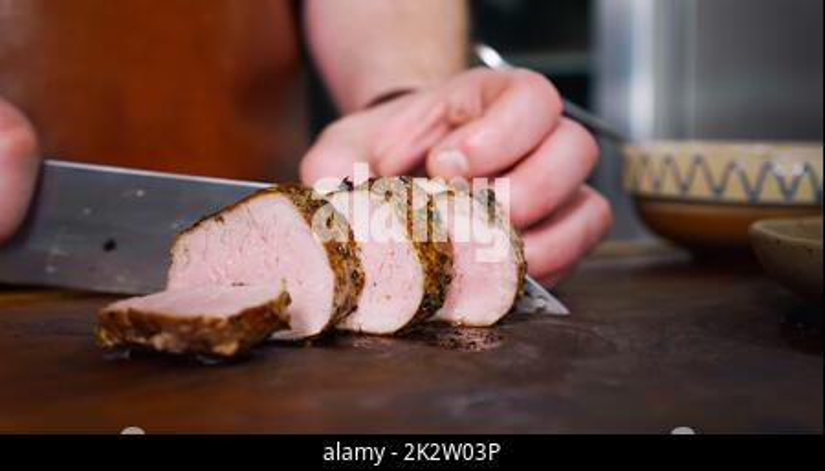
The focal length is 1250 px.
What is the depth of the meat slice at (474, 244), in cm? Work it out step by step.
Opposite edges: (483, 178), (475, 326)
Physical span ~ 4.6 cm
Span in the image = sqrt((483 - 475)**2 + (326 - 178)**2) = 148 px
Distance from the camera = focal length * physical span / span in the image = 1250 * 4.6 / 148 = 38.9 cm
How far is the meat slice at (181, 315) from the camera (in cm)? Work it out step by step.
Opposite edges: (96, 326), (289, 318)
Physical span ~ 5.2 cm
Span in the image = sqrt((289 - 96)**2 + (326 - 318)**2) = 193 px
Distance from the camera = focal length * physical span / span in the image = 1250 * 5.2 / 193 = 33.7 cm
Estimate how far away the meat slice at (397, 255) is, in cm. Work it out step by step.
Opposite edges: (390, 176), (390, 334)
Physical span ~ 4.8 cm
Span in the image = 334 - 176 = 158 px
Distance from the camera = focal length * physical span / span in the image = 1250 * 4.8 / 158 = 38.0 cm
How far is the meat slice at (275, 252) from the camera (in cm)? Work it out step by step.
Opposite edges: (167, 272), (362, 272)
Physical span ~ 5.9 cm
Span in the image = 362 - 167 = 195 px
Distance from the camera = focal length * physical span / span in the image = 1250 * 5.9 / 195 = 37.8 cm
